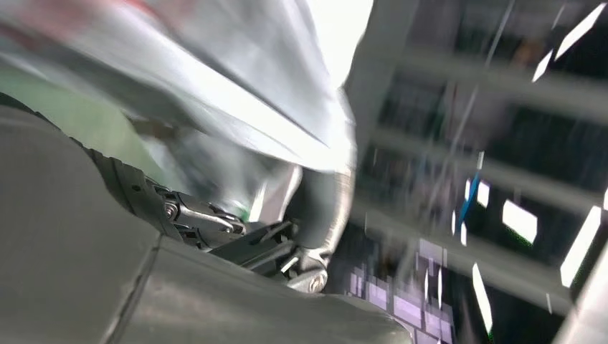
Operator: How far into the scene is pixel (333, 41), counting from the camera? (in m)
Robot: 0.479 m or so.
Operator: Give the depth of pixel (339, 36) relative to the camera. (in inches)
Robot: The depth is 19.3 in.
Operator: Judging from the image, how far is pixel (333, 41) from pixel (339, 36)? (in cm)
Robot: ~1.9 cm
